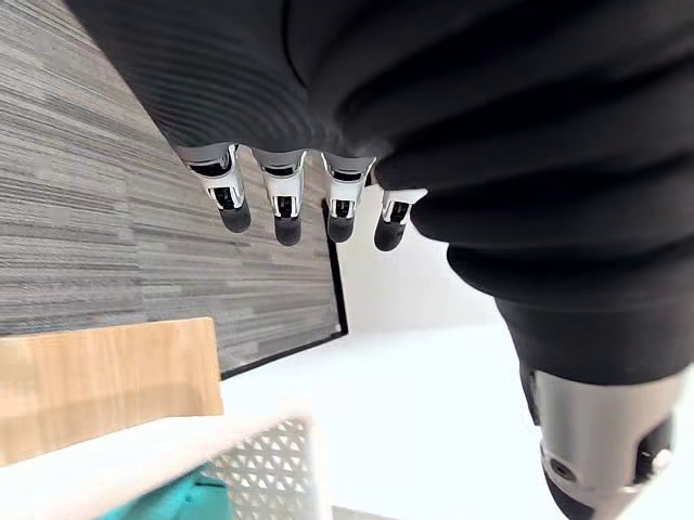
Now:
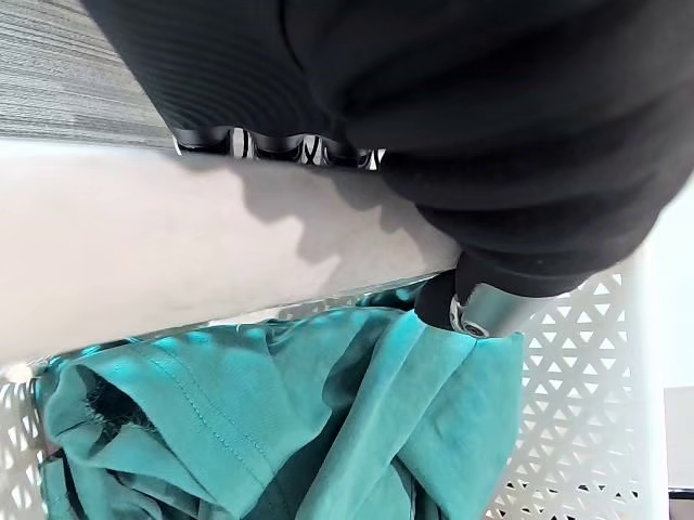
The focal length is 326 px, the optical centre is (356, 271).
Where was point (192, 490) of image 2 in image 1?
out of view
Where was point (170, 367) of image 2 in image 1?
out of view
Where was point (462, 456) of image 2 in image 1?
out of view
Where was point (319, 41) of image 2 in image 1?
on the gripper
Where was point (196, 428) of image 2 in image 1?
out of view
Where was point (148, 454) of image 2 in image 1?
out of view
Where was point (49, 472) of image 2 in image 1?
out of view
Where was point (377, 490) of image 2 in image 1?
out of view
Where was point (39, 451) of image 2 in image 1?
out of view
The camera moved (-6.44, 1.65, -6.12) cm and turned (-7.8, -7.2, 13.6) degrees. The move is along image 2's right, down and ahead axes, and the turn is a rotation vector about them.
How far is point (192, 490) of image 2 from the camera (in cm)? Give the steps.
Match in image 1: out of view, so can't triangulate
Estimated depth ≈ 10.9 cm
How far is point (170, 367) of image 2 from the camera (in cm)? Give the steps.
Match in image 1: out of view, so can't triangulate
Estimated depth ≈ 11.3 cm
